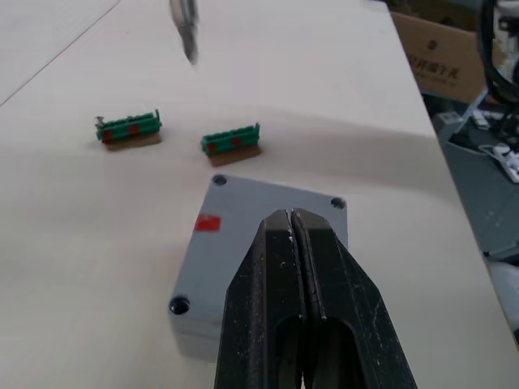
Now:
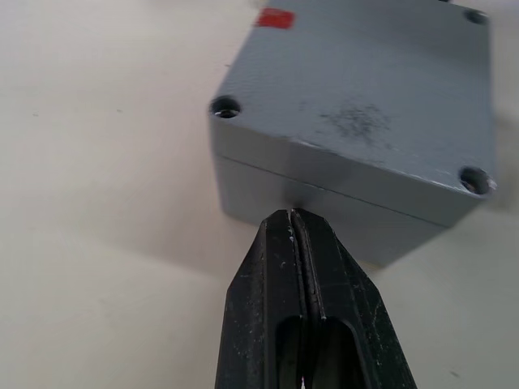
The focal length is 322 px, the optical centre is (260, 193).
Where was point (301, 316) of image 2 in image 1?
on the gripper
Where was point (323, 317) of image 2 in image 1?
on the gripper
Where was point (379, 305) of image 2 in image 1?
on the gripper
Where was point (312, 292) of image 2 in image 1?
on the gripper
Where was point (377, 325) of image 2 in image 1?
on the gripper
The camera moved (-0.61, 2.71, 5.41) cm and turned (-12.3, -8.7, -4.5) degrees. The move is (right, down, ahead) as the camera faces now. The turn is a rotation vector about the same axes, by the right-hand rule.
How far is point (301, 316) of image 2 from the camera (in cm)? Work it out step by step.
In image 1: it moves with the camera, so can't triangulate
Depth by eye ≈ 5.7 cm
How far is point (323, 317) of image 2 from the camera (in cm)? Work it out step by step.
In image 1: it moves with the camera, so can't triangulate
Depth by eye ≈ 5.6 cm
